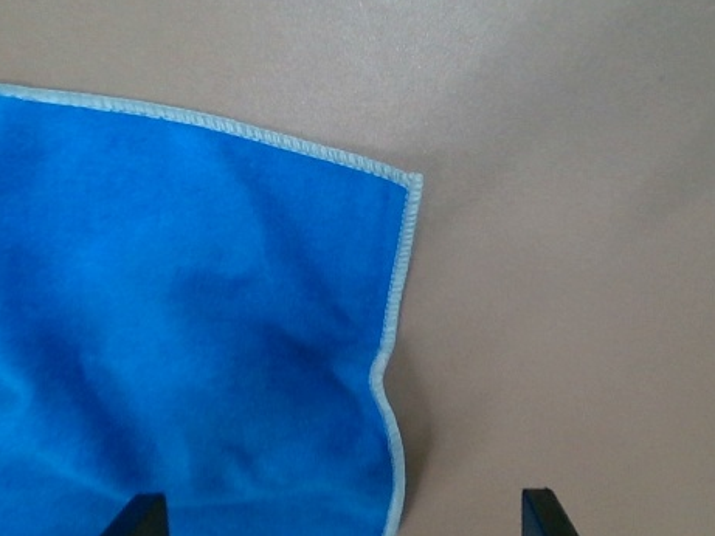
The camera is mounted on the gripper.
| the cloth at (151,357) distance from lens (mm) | 256 |
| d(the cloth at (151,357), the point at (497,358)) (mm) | 153 |
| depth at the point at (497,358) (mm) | 274 |
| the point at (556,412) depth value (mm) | 280 |
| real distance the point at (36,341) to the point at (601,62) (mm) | 261 |
